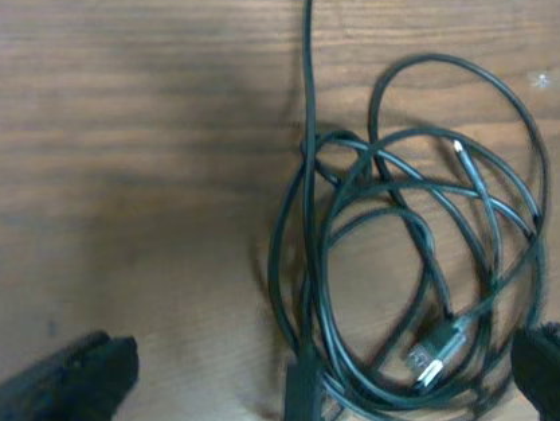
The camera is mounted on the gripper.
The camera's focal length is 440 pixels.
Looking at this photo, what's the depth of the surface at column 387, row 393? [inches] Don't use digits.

seven inches

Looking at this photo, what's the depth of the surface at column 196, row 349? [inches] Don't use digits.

seven inches

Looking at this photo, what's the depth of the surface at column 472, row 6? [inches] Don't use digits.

eleven inches

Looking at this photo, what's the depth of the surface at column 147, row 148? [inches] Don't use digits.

eight inches

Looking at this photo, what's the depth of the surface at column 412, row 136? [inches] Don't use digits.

nine inches

